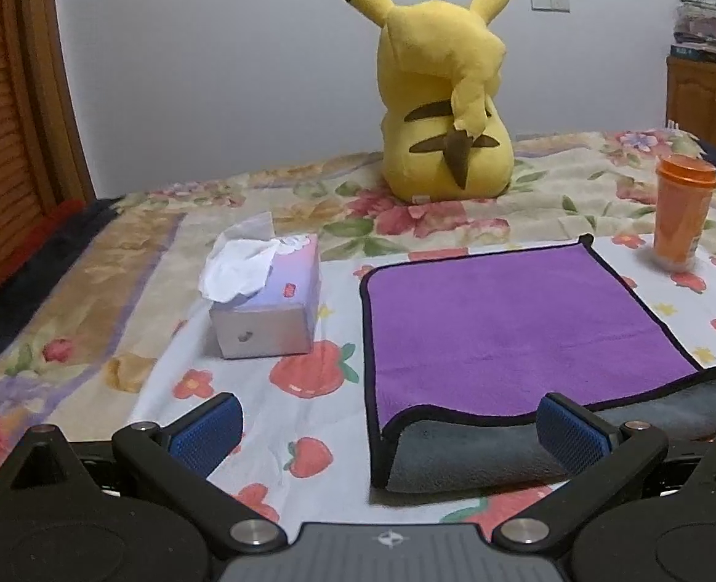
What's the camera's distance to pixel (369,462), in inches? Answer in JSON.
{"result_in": 11.9}
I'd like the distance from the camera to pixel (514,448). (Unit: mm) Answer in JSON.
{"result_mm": 270}
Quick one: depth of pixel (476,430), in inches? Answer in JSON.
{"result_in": 11.0}
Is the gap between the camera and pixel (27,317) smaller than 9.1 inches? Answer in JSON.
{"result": false}
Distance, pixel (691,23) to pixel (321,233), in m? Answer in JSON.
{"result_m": 1.823}
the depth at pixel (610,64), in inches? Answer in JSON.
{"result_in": 59.9}
